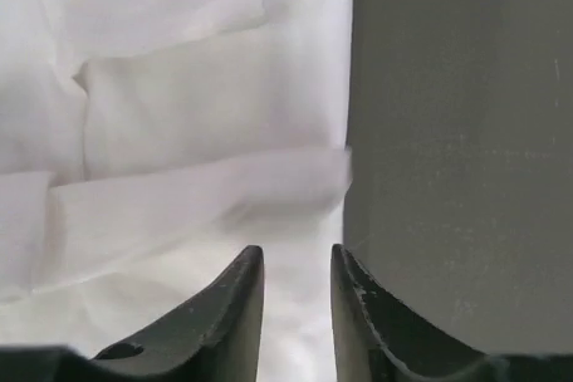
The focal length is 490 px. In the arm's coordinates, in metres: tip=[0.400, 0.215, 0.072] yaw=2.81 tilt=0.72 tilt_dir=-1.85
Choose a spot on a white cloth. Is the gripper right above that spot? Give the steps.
White cloth: at (128, 50)
Going straight down, the gripper lands at: (303, 225)
Error right in the image ≈ -0.064 m
Error up in the image ≈ 0.065 m
Image right, in the arm's axes = (cos(yaw), sin(yaw)) = (cos(2.81), sin(2.81)) = (-0.946, 0.326)
Image up, in the arm's axes = (-sin(yaw), cos(yaw)) = (-0.326, -0.946)
Move = error right × image right + error up × image up = -0.064 × (-0.946, 0.326) + 0.065 × (-0.326, -0.946) = (0.039, -0.082) m
New position = tip + move = (0.400, 0.215) + (0.039, -0.082) = (0.439, 0.133) m
Length of the move = √(0.039² + (-0.082)²) = 0.091 m
Lined up (within 0.02 m)? 0.091 ≥ 0.02, so no
